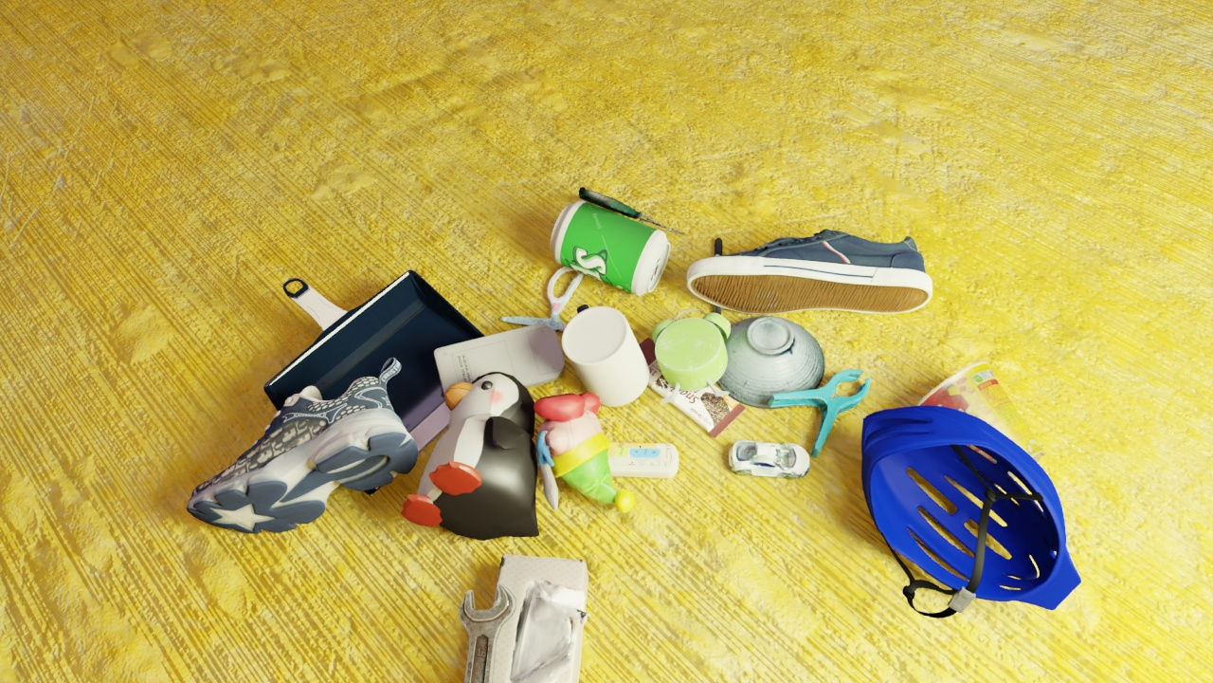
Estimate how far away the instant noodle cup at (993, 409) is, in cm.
92.5
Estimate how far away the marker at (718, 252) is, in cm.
113.1
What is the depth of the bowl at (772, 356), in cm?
103.0
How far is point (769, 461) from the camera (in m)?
0.945
